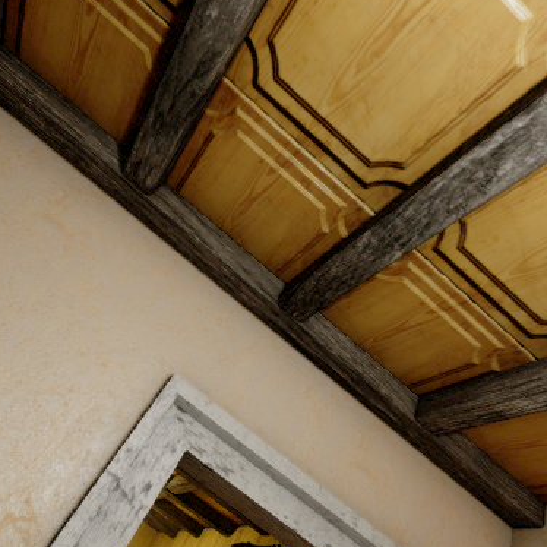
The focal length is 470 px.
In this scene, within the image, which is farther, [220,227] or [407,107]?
[220,227]

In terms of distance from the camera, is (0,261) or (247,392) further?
(247,392)

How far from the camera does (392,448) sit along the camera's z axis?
2.25 metres

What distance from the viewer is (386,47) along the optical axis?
51.9 inches

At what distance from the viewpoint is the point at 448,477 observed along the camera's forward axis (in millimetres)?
2349

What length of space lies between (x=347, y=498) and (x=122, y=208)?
1599 mm

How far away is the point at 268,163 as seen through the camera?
5.71 ft

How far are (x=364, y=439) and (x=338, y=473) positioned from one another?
0.23 m

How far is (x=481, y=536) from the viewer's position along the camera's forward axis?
2.29 metres

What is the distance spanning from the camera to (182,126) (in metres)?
1.66

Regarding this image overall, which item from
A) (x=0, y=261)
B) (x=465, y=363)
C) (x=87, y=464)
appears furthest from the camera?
(x=465, y=363)

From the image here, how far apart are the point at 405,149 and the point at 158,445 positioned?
1332 mm

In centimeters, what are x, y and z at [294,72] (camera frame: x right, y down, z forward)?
(7, -63, 148)

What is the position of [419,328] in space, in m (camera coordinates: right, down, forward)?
(0.61, 0.23, 1.96)

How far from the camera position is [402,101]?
1395 mm

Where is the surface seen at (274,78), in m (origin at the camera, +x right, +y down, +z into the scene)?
(0.00, -0.63, 1.52)

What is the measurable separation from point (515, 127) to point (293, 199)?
31.9 inches

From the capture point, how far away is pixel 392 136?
1.48m

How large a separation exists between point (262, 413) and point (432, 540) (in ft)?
3.31

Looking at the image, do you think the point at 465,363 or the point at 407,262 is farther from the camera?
the point at 465,363

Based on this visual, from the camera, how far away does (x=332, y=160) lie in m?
1.62

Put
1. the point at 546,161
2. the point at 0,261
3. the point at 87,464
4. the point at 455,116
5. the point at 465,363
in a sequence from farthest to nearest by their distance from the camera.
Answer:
the point at 465,363
the point at 0,261
the point at 87,464
the point at 455,116
the point at 546,161

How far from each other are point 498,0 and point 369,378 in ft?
4.97
